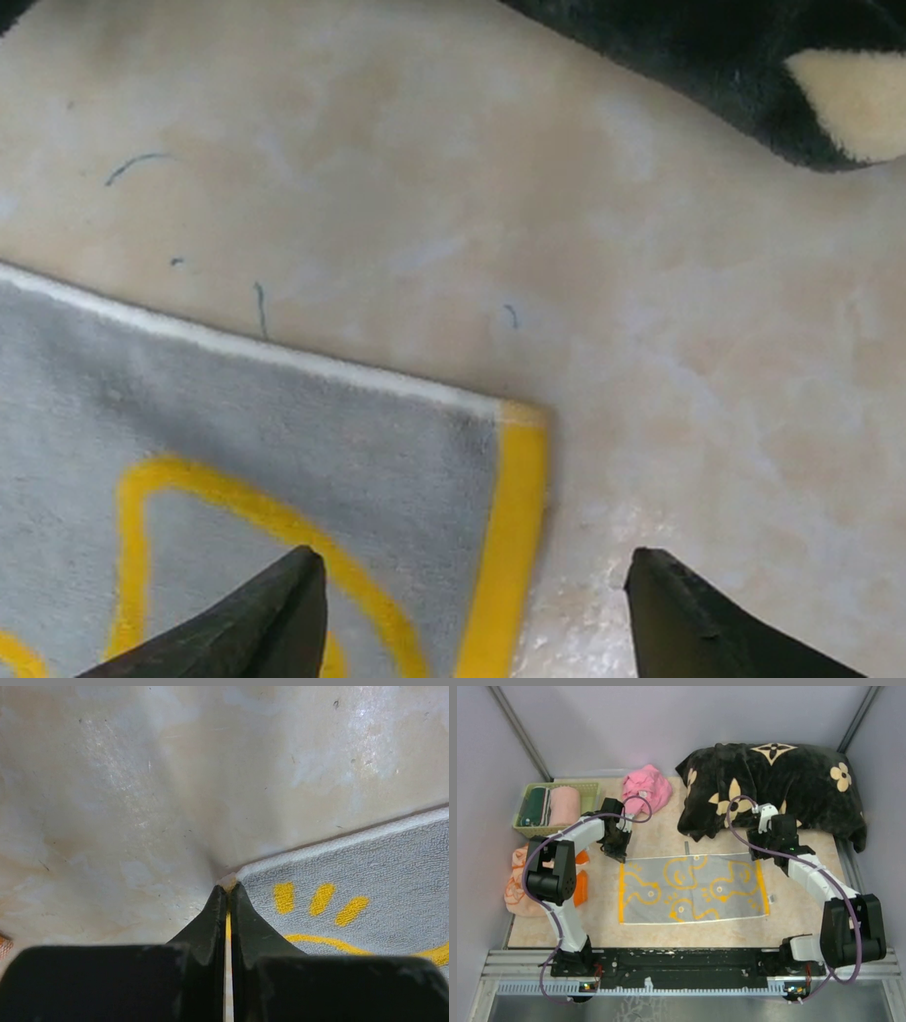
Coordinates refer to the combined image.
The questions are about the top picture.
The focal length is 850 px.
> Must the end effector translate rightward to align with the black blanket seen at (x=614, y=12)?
Yes
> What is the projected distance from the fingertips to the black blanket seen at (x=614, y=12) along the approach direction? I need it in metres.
~0.102 metres
